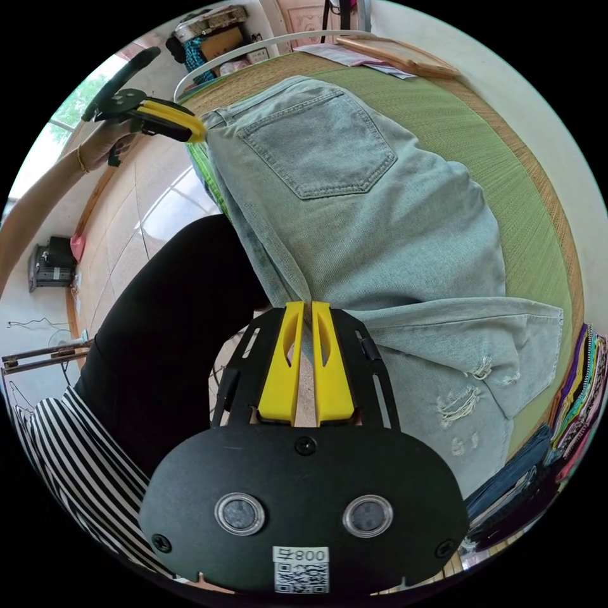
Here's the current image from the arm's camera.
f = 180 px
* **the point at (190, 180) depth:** 0.984 m.
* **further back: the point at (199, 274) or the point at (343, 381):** The point at (199, 274).
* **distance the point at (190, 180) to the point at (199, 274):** 1.419 m.
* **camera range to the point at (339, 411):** 0.060 m.
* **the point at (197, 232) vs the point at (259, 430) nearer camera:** The point at (259, 430).
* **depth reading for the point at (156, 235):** 1.039 m.
